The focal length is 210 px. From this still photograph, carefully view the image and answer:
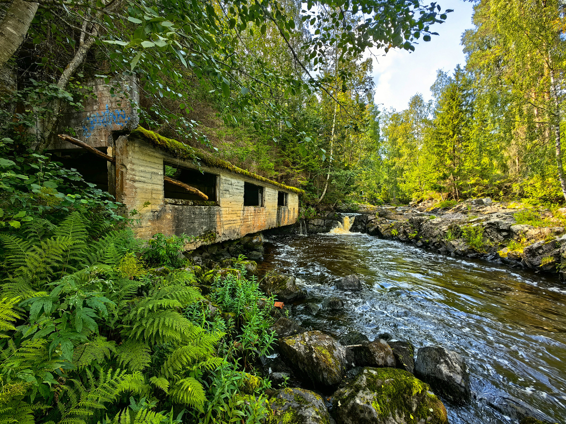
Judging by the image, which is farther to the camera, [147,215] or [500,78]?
[500,78]

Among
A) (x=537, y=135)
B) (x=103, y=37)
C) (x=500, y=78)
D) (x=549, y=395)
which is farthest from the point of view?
(x=500, y=78)

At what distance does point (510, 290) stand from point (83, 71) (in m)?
13.2

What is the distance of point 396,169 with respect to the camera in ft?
109

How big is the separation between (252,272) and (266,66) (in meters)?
4.80

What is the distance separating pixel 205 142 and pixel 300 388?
12.4 ft

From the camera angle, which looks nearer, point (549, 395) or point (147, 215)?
point (549, 395)

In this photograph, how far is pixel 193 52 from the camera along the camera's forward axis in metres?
2.10

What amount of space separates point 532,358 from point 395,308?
208 cm

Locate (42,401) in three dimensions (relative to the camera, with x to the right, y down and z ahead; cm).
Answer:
(-154, 121, 131)

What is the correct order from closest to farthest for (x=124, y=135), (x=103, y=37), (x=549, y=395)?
(x=103, y=37) → (x=549, y=395) → (x=124, y=135)

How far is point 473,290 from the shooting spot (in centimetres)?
613

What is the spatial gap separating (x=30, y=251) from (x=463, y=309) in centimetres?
773

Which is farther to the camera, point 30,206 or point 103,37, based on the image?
point 30,206

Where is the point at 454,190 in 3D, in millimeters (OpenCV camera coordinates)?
(15771, -1964, 19641)

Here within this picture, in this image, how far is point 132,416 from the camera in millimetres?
1440

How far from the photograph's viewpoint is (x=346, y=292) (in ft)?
18.7

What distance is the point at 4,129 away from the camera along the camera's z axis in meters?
4.12

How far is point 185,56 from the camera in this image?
6.34ft

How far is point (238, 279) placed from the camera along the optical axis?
13.6ft

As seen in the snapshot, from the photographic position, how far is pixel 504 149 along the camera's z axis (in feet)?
56.8

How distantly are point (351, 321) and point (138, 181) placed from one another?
222 inches

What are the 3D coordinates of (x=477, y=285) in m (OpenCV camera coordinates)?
(5.91, 2.24, 6.50)
